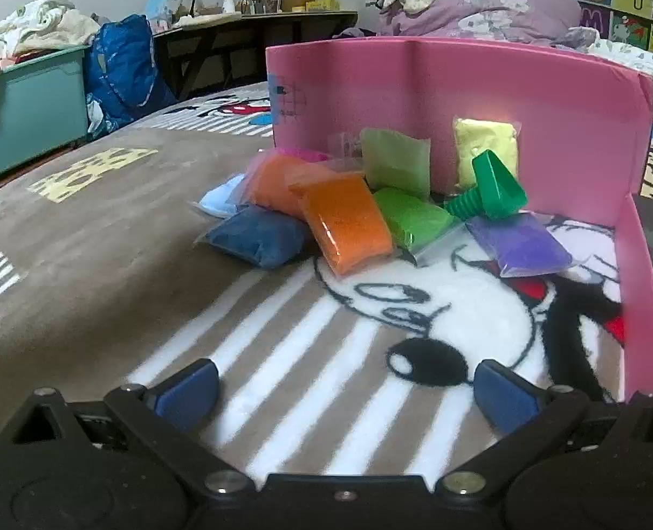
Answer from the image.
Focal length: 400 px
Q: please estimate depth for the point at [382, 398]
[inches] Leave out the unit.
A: 5.5
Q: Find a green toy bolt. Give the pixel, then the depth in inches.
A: [489, 188], 7.9 inches
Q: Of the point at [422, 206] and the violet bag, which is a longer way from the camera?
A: point at [422, 206]
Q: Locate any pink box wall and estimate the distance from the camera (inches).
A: [452, 85], 8.9 inches
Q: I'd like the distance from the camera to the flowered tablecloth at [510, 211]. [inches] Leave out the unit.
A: not visible
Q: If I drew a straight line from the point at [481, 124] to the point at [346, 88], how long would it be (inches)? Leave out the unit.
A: 3.8
